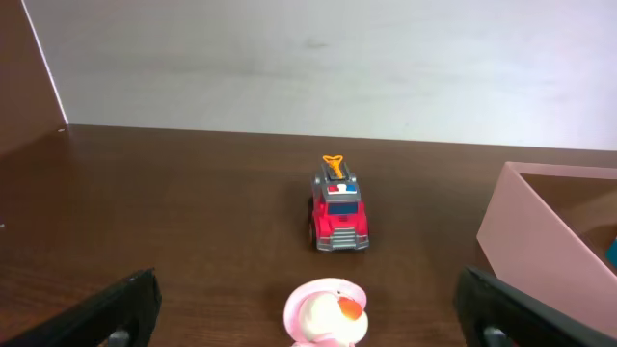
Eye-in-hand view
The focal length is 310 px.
So how far away from us is the red fire truck at 336,212 in this picture (cm)? Answer in a sentence. Looking through the camera, the red fire truck at 336,212 is about 33.4 centimetres away.
Which sits further from the lens, the container at 525,240 or the duck at 326,313? Answer in a sentence. As for the duck at 326,313 and the container at 525,240, the farther away is the container.
Tell me how far into the scene point 446,220 sits, measured from the camera. In cm, please. Tell me briefly. Point 446,220 lies at roughly 39.8 centimetres from the camera.
Is point 29,285 further back in the scene than point 253,85? (Y/N) N
Verify: point 281,147 has smaller depth from the camera than point 93,293. (Y/N) N
